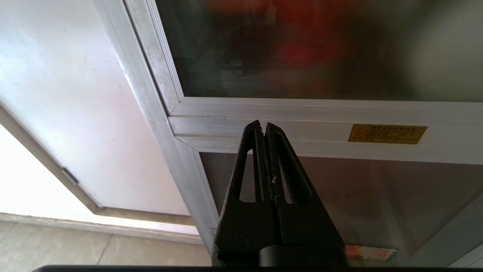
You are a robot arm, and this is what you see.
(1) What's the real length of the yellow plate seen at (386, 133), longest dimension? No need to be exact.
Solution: 9 centimetres.
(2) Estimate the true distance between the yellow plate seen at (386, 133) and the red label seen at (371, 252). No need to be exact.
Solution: 41 centimetres.
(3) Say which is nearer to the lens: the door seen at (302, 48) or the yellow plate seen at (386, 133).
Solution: The door.
